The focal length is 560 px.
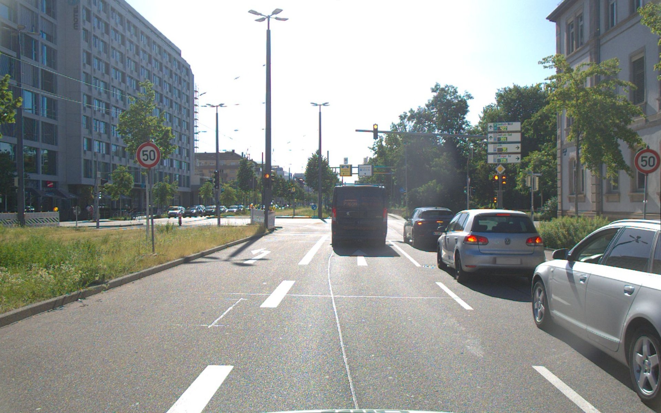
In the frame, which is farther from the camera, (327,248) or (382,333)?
(327,248)

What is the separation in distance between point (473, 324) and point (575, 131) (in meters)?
16.1

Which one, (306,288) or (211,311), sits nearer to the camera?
(211,311)

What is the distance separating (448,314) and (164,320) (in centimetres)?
392

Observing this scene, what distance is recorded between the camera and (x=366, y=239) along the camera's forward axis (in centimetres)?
2017

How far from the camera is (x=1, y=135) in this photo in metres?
10.7

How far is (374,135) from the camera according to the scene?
3199cm

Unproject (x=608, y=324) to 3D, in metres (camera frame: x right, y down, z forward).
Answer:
(2.56, 1.09, 5.23)

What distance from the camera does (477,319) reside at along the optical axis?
7.61 meters

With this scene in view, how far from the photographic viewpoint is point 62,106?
7268 cm

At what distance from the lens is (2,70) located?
1066 cm

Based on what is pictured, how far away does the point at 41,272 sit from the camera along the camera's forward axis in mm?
8629

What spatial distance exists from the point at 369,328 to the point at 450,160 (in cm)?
6612

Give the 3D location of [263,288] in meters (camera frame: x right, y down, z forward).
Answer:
(-1.33, 1.48, 10.16)

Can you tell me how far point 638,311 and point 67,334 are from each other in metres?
5.96

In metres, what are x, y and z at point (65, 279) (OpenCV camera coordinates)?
(-4.69, 1.26, 9.63)

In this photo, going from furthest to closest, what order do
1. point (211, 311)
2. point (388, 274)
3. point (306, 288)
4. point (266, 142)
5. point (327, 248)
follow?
point (266, 142), point (327, 248), point (388, 274), point (306, 288), point (211, 311)

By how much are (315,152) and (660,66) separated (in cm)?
5782

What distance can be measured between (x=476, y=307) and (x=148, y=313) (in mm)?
4846

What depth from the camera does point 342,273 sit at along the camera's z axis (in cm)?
1270

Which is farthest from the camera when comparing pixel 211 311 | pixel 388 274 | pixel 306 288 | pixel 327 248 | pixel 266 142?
pixel 266 142

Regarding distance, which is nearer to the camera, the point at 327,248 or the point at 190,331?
the point at 190,331

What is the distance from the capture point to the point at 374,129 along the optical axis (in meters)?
31.9
